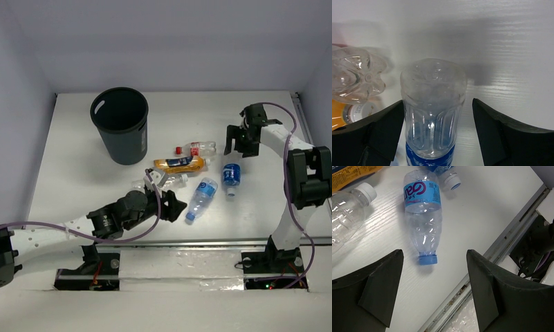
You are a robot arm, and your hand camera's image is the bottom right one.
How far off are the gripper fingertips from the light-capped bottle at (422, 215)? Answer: 13.1 cm.
